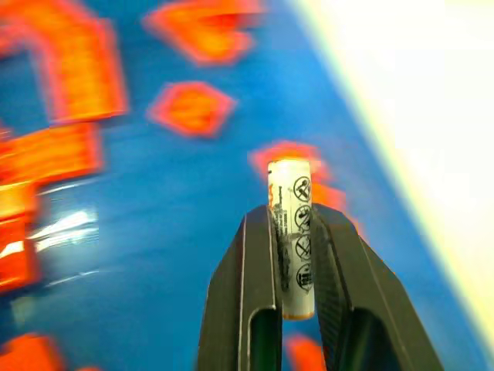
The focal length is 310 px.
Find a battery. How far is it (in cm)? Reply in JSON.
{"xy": [289, 175], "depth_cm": 9.0}
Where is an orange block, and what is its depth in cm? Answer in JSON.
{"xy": [193, 108], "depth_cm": 19.6}
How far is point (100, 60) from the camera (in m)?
0.195
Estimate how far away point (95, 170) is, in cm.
17.4
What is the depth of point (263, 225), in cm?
8.1
